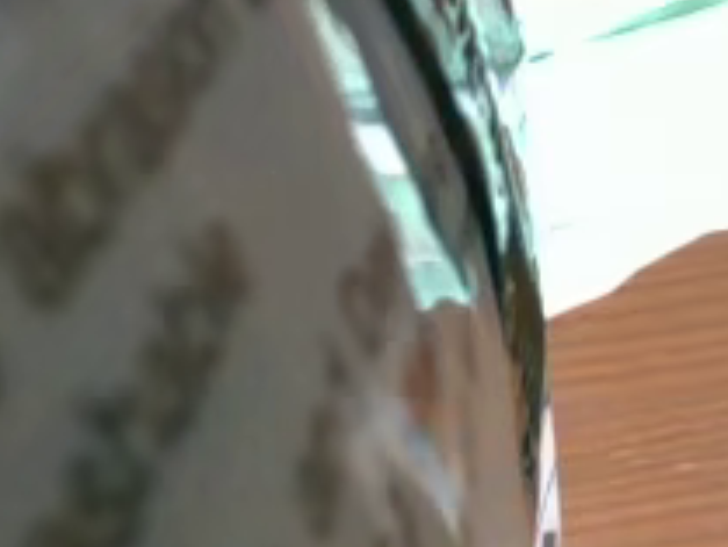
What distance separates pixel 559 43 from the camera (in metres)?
0.20

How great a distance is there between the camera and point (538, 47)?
0.20 m

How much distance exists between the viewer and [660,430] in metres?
0.26

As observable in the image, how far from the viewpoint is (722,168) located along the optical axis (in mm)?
224

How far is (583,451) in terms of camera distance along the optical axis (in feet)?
0.84
